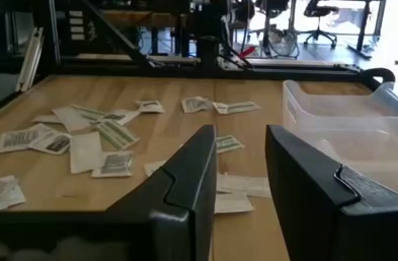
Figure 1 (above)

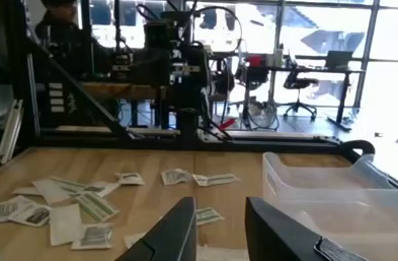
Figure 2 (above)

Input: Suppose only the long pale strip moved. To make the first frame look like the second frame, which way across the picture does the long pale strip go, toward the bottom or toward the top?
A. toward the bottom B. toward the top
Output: A.
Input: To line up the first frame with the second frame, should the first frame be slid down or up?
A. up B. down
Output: B.
